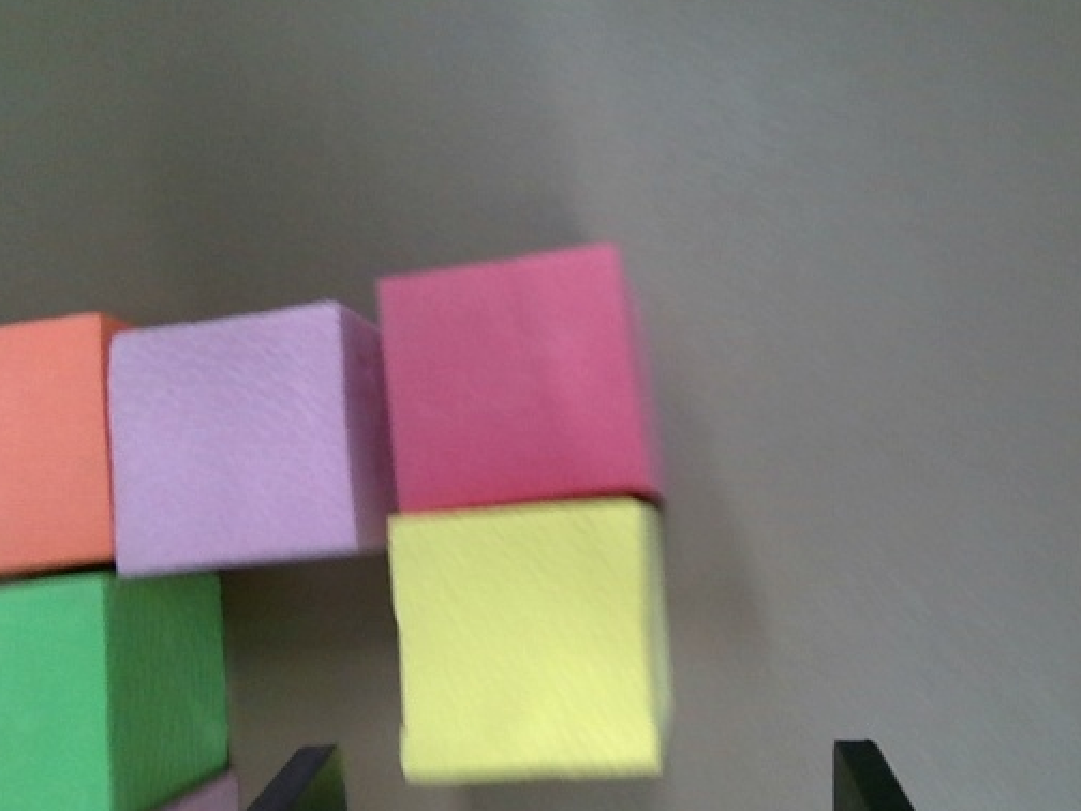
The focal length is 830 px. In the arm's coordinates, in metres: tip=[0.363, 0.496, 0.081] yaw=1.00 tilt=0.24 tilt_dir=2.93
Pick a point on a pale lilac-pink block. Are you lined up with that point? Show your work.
Pale lilac-pink block: pixel (247, 417)
Where the gripper would land: (601, 737)
Error right in the picture ≈ -0.081 m
Error up in the picture ≈ 0.071 m
Picture right, in the arm's axes = (cos(yaw), sin(yaw)) = (cos(1.00), sin(1.00)) = (0.540, 0.841)
Picture up, in the arm's axes = (-sin(yaw), cos(yaw)) = (-0.841, 0.540)
Move = error right × picture right + error up × picture up = -0.081 × (0.540, 0.841) + 0.071 × (-0.841, 0.540) = (-0.103, -0.030) m
Goal = tip + move = (0.363, 0.496) + (-0.103, -0.030) = (0.260, 0.466) m
Distance to move = √((-0.103)² + (-0.030)²) = 0.107 m
Lined up (within 0.02 m)? 0.107 ≥ 0.02, so no
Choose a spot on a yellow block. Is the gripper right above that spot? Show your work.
Yellow block: pixel (528, 608)
Where the gripper would land: (601, 737)
Error right in the picture ≈ -0.015 m
Error up in the picture ≈ 0.027 m
Picture right, in the arm's axes = (cos(yaw), sin(yaw)) = (cos(1.00), sin(1.00)) = (0.540, 0.841)
Picture up, in the arm's axes = (-sin(yaw), cos(yaw)) = (-0.841, 0.540)
Move = error right × picture right + error up × picture up = -0.015 × (0.540, 0.841) + 0.027 × (-0.841, 0.540) = (-0.031, 0.002) m
Goal = tip + move = (0.363, 0.496) + (-0.031, 0.002) = (0.332, 0.498) m
Distance to move = √((-0.031)² + 0.002²) = 0.031 m
Lined up (within 0.02 m)? 0.031 ≥ 0.02, so no
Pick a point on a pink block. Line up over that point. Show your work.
Pink block: pixel (520, 400)
Where the gripper would land: (601, 737)
Error right in the picture ≈ -0.018 m
Error up in the picture ≈ 0.075 m
Picture right, in the arm's axes = (cos(yaw), sin(yaw)) = (cos(1.00), sin(1.00)) = (0.540, 0.841)
Picture up, in the arm's axes = (-sin(yaw), cos(yaw)) = (-0.841, 0.540)
Move = error right × picture right + error up × picture up = -0.018 × (0.540, 0.841) + 0.075 × (-0.841, 0.540) = (-0.073, 0.025) m
Goal = tip + move = (0.363, 0.496) + (-0.073, 0.025) = (0.290, 0.521) m
Distance to move = √((-0.073)² + 0.025²) = 0.077 m
Lined up to begin with (within 0.02 m)? 0.077 ≥ 0.02, so no
